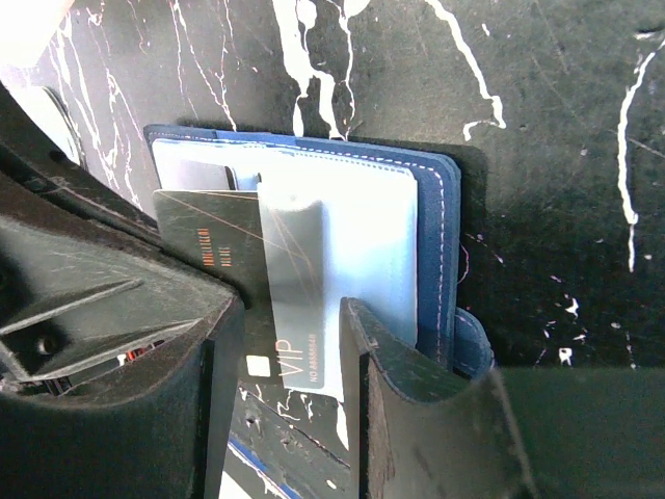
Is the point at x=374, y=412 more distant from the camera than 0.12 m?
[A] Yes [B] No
[B]
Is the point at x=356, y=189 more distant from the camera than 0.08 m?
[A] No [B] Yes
[B]
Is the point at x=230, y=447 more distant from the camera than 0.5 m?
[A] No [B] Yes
[A]
